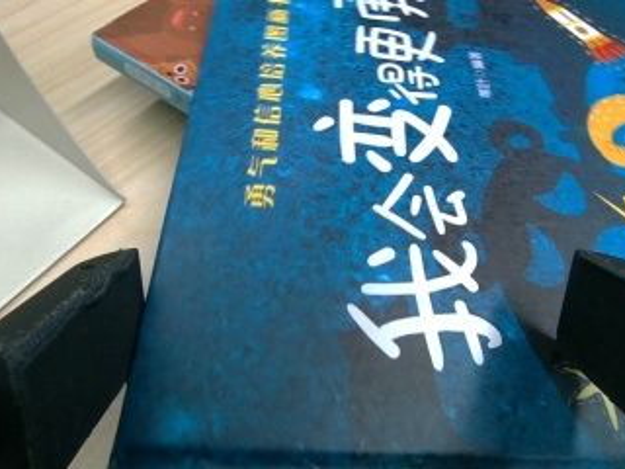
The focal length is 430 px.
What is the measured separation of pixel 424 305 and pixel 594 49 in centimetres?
13.1

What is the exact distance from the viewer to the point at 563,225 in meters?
0.100

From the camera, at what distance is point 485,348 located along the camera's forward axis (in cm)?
8.3

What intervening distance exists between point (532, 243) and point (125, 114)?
6.04 inches

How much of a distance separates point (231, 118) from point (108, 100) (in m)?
0.090

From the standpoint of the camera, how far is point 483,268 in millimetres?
93

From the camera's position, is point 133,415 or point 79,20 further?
point 79,20

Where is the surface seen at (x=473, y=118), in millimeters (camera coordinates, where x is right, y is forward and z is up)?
(46, 120, 33)

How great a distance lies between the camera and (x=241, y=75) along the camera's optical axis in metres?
0.122

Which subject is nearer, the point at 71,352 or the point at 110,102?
the point at 71,352

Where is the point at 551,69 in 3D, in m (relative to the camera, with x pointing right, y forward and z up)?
(0.080, 0.141, 0.055)

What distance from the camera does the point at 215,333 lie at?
0.265ft

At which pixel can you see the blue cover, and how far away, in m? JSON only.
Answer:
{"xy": [370, 196], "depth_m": 0.100}

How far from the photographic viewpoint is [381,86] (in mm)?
125

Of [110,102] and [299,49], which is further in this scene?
[110,102]

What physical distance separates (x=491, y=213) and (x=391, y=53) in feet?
0.219

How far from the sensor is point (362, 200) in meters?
0.099

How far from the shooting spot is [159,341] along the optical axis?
0.079m
